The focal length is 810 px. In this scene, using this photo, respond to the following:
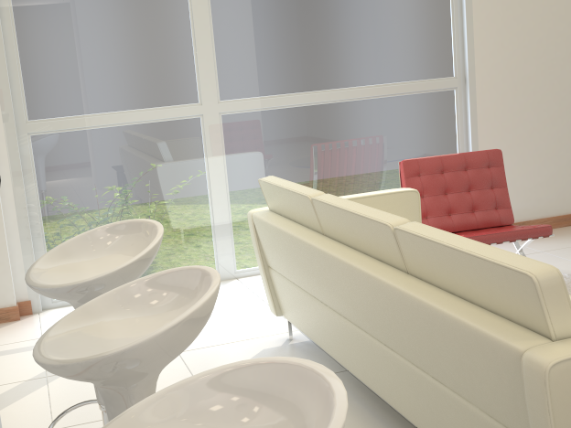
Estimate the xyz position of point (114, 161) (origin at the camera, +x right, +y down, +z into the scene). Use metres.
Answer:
(-1.16, -0.36, 5.45)

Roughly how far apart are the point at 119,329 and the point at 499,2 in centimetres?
502

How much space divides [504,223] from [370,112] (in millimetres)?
1334

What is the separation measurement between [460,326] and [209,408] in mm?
1123

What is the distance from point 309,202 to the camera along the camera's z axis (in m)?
3.50

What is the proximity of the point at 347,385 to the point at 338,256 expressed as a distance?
90 centimetres

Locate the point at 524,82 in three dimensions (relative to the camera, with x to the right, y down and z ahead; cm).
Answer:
(184, -101, 631)

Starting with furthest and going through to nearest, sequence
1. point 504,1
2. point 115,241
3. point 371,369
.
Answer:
point 504,1 → point 371,369 → point 115,241

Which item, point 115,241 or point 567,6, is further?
point 567,6

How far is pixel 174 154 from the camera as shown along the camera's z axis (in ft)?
18.3

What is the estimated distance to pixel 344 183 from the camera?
19.7 feet

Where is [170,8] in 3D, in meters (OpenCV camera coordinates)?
(-0.77, -1.38, 5.43)

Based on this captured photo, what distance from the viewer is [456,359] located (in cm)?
239

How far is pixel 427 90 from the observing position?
612 cm

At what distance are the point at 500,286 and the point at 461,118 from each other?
423cm

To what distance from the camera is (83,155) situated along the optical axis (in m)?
5.38

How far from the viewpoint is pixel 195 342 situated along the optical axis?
14.8 ft

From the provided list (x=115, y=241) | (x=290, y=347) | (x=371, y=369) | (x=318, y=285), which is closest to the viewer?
(x=115, y=241)

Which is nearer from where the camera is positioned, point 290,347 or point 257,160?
point 290,347

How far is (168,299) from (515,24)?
495 centimetres

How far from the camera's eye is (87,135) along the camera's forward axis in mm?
5373

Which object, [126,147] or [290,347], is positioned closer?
[290,347]

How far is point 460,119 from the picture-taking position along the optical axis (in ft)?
20.5
